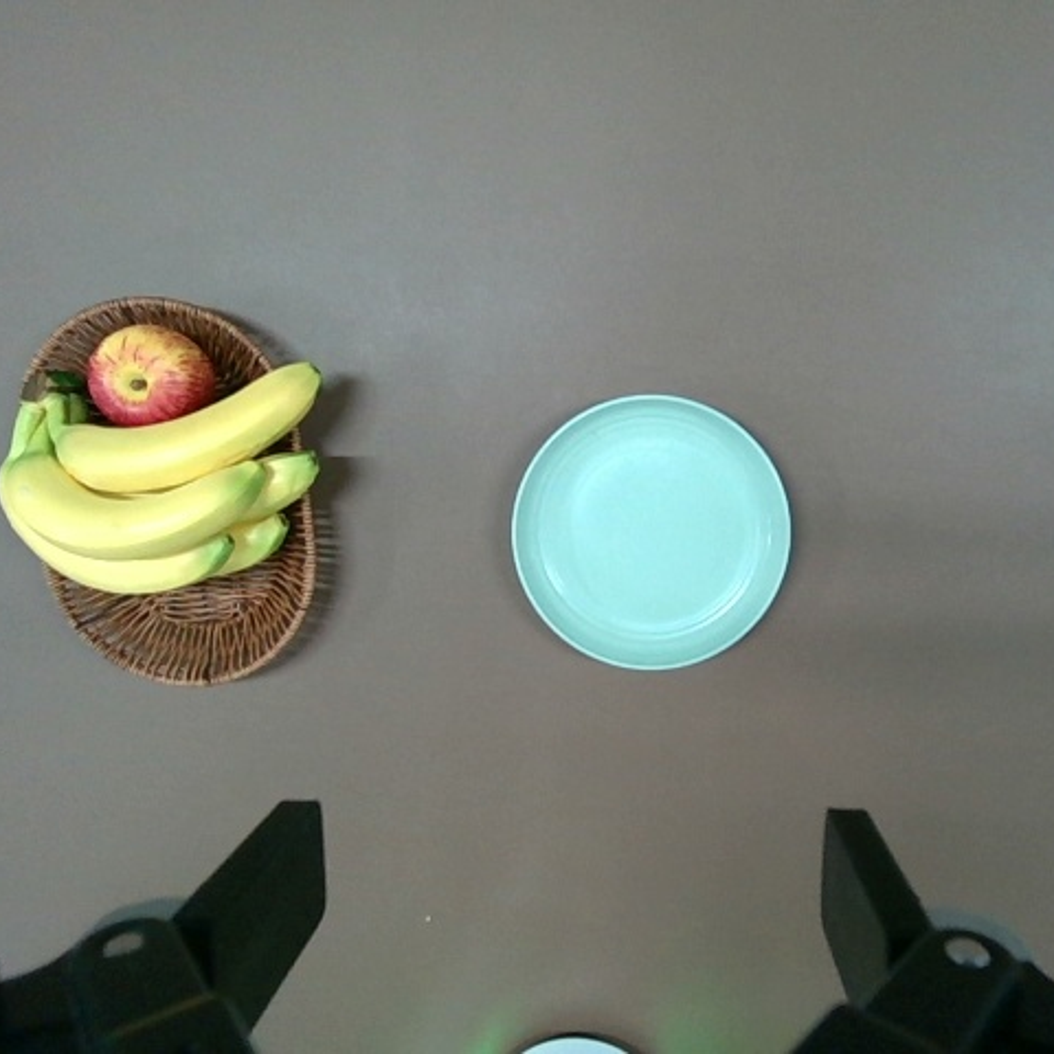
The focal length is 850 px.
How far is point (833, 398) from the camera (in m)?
0.614
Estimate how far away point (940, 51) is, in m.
0.576
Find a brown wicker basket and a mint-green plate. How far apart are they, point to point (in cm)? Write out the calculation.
Brown wicker basket: pixel (214, 631), depth ≈ 64.6 cm
Mint-green plate: pixel (653, 521), depth ≈ 62.7 cm
Gap across the image ≈ 34.4 cm
Depth gap = 64.6 - 62.7 = 1.9 cm
Straight-line distance = sqrt(gap across the image^2 + depth gap^2) = sqrt(34.4^2 + 1.9^2) = 34.5 cm
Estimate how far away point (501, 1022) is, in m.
0.704
